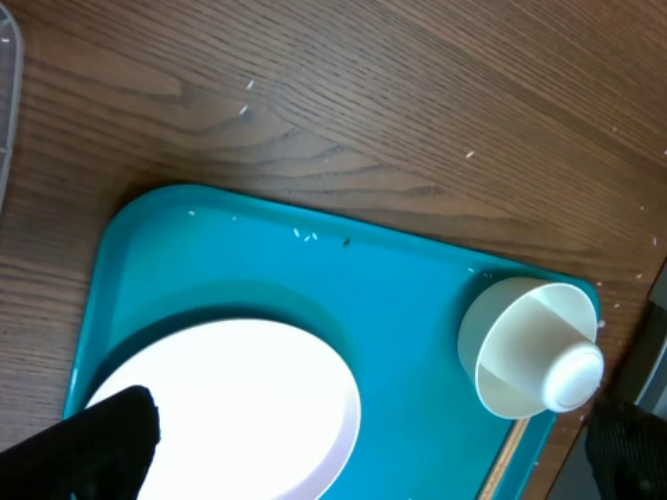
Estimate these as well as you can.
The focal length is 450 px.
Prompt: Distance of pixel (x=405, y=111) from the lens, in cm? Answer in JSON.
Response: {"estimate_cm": 29.8}

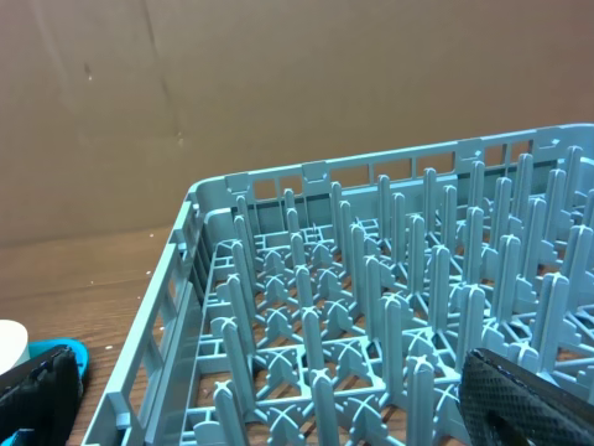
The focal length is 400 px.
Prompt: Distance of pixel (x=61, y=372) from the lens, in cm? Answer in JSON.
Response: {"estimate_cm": 8.4}

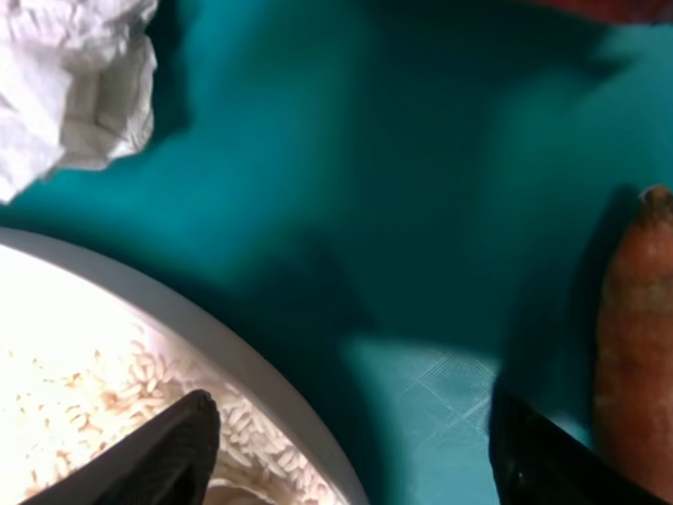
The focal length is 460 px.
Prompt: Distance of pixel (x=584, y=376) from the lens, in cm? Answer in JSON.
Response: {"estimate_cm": 8.7}

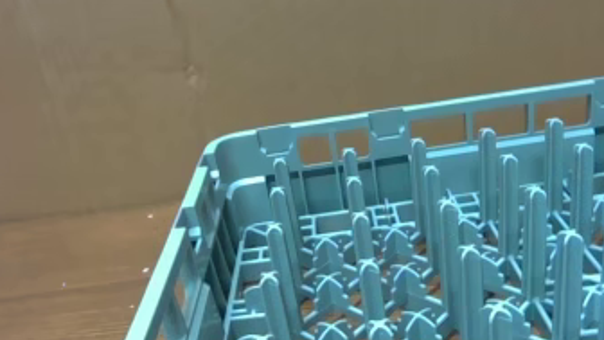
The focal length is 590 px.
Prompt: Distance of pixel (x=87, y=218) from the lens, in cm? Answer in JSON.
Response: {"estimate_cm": 65.2}

